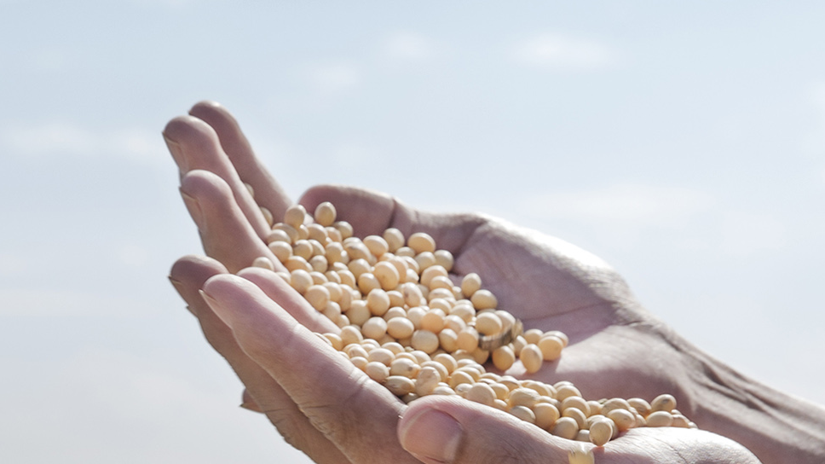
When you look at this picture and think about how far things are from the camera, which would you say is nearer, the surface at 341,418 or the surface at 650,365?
The surface at 341,418
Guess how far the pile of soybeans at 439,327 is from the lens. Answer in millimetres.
421 millimetres
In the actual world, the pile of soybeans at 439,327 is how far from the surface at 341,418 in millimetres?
94 millimetres
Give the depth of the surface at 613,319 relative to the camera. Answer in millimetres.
458 millimetres
